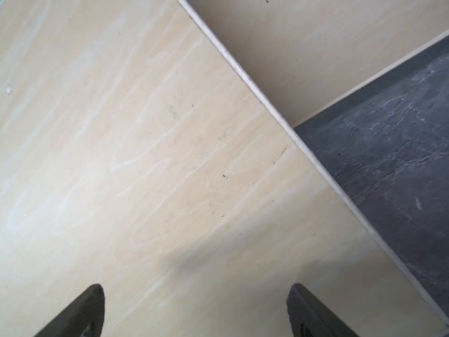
What forward distance along the approach axis separates the fingertips from the pale wooden board at <128, 177>?
A: 4.6 in
B: 2.2 in
Answer:
B: 2.2 in
how much left or right till im lined up with the pale wooden board at <128, 177>
A: left 1.7 in
B: right 1.7 in
Answer:
A: left 1.7 in
Homework: given the wrist camera view, must the robot's hand move up or down to point directly at the pale wooden board at <128, 177>?
A: down
B: up
Answer:
B: up
